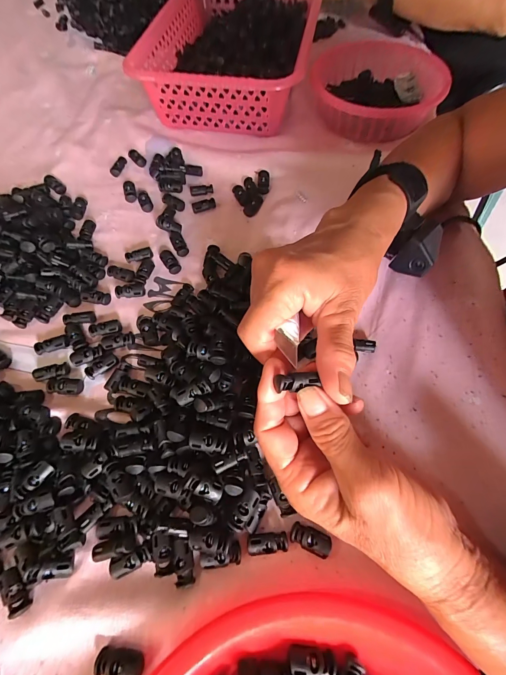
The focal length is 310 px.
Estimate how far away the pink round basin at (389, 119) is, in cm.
42.1
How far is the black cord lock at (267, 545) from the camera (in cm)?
21.2
